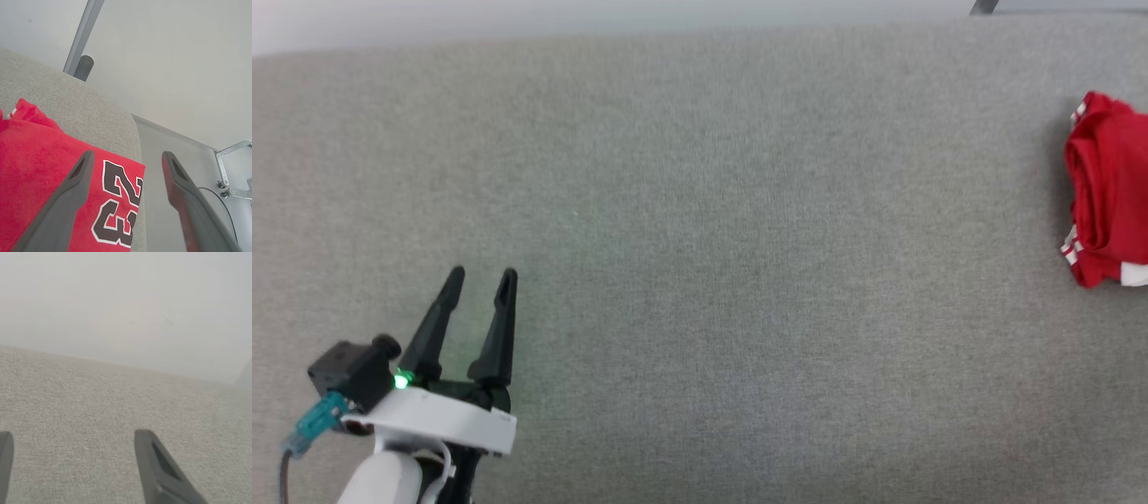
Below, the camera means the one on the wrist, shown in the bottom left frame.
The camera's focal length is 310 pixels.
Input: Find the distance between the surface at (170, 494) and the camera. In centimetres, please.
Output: 7.6
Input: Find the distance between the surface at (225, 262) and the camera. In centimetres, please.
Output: 61.1
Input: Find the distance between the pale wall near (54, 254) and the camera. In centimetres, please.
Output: 49.0
